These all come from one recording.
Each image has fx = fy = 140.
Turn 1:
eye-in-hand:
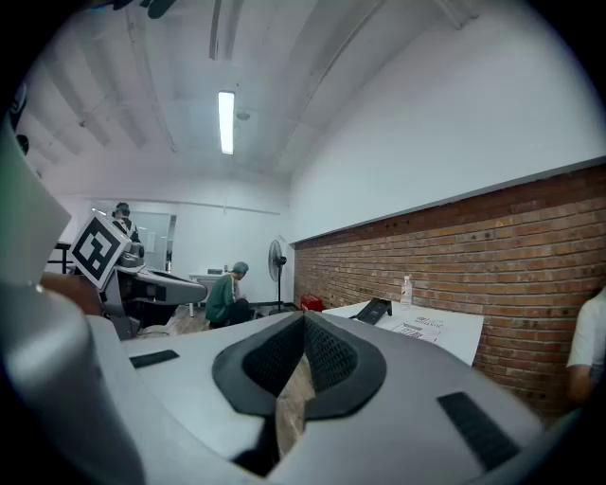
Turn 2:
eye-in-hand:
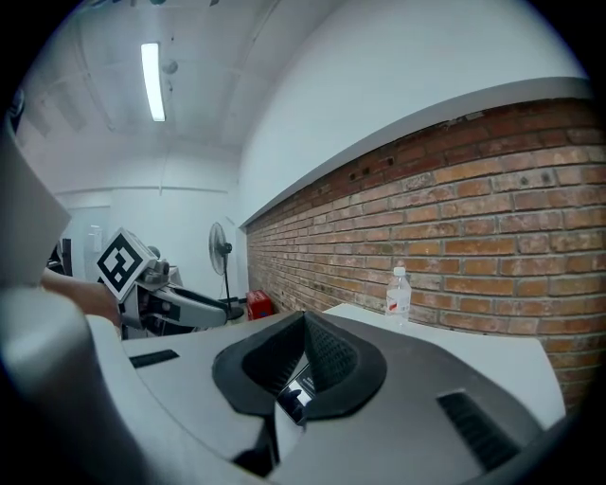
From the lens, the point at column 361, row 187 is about 2 feet away.
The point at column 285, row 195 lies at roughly 3 feet from the camera.
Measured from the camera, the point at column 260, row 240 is 6 feet away.
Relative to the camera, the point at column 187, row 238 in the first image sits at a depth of 8 feet.
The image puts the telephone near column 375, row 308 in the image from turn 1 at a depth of 2 feet.
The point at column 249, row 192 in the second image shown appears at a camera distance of 6 feet.
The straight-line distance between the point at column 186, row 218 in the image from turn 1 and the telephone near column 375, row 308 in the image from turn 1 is 12 feet.
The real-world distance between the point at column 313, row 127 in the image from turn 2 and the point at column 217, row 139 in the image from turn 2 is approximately 9 feet.
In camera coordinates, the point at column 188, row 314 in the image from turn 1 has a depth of 7 feet.
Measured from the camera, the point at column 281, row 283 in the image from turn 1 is 10 feet away.
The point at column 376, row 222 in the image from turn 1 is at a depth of 4 feet.
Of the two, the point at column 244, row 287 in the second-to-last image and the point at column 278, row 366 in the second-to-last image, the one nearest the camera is the point at column 278, row 366 in the second-to-last image.
